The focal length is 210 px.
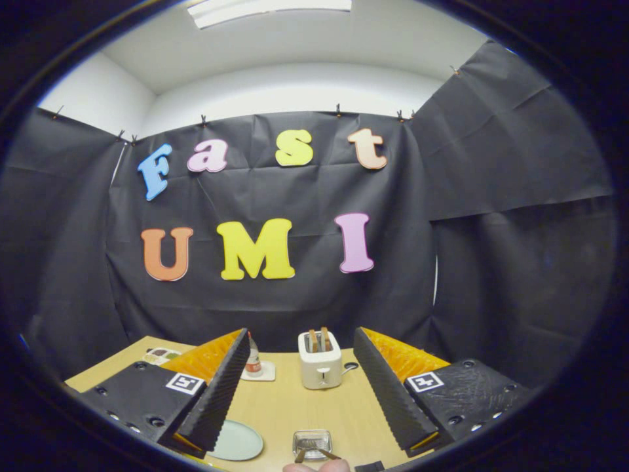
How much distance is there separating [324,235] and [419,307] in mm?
613

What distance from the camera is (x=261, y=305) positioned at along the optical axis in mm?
877

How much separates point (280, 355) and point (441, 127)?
4.586ft

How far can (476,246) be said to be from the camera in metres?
0.634

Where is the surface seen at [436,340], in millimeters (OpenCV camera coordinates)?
(593, 563, 756)

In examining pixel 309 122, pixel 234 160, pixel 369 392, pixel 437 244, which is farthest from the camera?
pixel 309 122

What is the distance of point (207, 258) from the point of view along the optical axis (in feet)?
2.931

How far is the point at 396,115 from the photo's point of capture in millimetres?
1115

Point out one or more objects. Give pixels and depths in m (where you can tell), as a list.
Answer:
- white toaster (320, 366): 0.470 m
- pale plate (237, 440)
- desk (297, 406)
- wire cutlery holder (312, 443)
- small bottle (253, 359)

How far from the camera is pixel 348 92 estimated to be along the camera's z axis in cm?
113.9

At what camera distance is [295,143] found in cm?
103.7

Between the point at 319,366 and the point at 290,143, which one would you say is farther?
the point at 290,143

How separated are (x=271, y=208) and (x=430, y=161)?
860 millimetres

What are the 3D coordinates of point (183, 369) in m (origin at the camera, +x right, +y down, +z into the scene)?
(-0.065, 0.078, 0.069)

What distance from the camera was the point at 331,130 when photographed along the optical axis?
1.072 meters

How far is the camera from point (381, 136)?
106.4cm

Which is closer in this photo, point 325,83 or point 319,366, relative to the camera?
point 319,366

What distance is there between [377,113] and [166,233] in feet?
4.923
